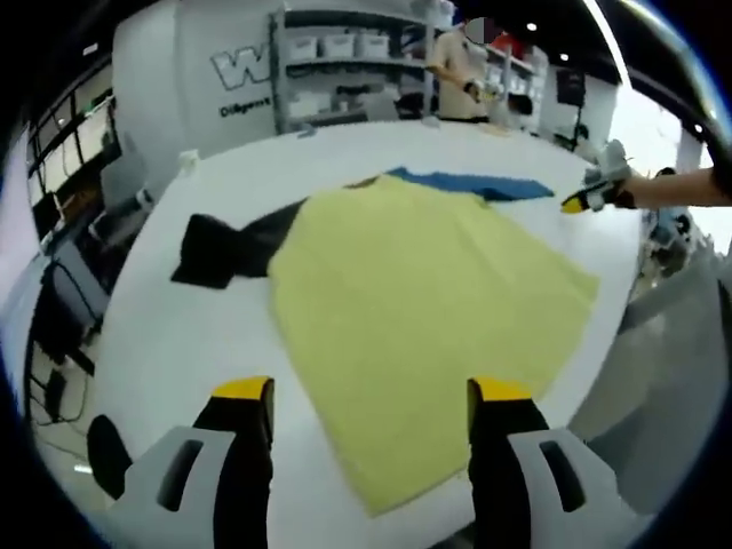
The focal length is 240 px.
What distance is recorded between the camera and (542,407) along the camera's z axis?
0.145m

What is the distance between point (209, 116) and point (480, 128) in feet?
8.066

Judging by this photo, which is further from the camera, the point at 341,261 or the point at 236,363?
the point at 341,261

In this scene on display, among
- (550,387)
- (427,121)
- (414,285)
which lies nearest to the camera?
(550,387)

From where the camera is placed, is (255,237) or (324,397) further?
(255,237)

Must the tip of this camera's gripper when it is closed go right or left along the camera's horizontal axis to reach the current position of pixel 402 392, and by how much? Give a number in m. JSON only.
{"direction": "right", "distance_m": 0.025}

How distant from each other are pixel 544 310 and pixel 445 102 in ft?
5.321

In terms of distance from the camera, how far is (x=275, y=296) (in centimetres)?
23.2

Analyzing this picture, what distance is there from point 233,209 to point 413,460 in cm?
44.8

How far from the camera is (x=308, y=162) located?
54.0 cm

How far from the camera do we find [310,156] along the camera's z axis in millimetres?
589

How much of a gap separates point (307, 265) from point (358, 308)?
81 millimetres

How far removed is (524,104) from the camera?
1.640 meters

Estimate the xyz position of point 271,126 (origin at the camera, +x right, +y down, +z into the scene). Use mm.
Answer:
(-1075, -1597, 2100)

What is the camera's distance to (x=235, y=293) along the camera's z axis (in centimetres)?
23.9

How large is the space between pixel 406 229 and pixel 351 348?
179 millimetres

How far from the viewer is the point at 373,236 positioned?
11.75 inches

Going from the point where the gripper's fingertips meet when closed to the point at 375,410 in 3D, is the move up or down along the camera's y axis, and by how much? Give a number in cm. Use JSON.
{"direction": "down", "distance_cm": 4.7}

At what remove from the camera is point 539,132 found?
1513 mm

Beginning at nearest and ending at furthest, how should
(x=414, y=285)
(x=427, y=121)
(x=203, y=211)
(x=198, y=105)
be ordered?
(x=414, y=285)
(x=203, y=211)
(x=427, y=121)
(x=198, y=105)

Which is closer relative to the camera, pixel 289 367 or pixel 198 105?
pixel 289 367

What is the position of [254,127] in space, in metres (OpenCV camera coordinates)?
(-1.243, -1.565, 2.015)

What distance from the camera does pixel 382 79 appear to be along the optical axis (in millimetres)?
2275

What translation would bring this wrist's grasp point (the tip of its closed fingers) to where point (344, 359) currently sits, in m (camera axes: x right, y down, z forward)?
(-0.019, 0.017, 0.061)

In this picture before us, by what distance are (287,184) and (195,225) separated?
9.96 inches

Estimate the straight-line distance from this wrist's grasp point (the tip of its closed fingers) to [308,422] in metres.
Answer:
0.076

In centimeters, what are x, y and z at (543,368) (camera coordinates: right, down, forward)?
(15.9, 8.6, 17.1)
